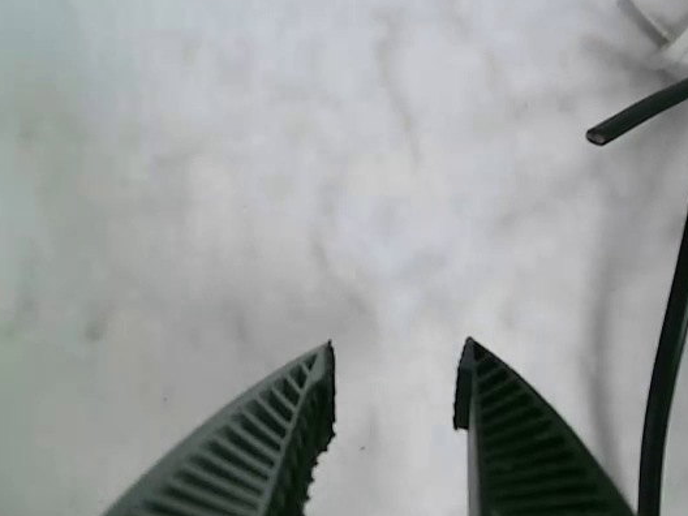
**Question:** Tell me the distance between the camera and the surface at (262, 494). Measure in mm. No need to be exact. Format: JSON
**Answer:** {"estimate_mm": 87}

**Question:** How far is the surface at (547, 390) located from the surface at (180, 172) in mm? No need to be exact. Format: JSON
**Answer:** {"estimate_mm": 104}

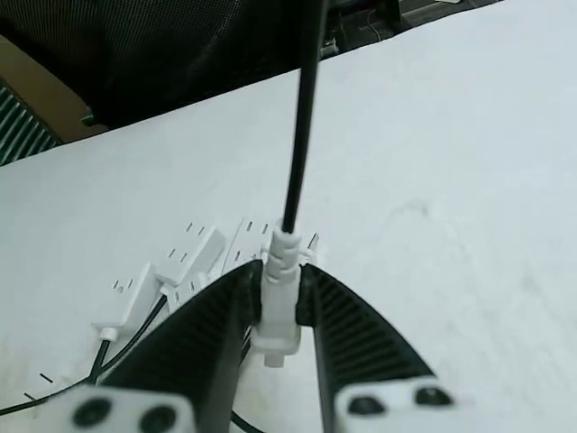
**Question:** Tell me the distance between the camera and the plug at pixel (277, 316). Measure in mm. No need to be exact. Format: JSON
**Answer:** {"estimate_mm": 128}

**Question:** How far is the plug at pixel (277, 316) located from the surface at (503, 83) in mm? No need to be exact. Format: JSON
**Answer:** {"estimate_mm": 285}

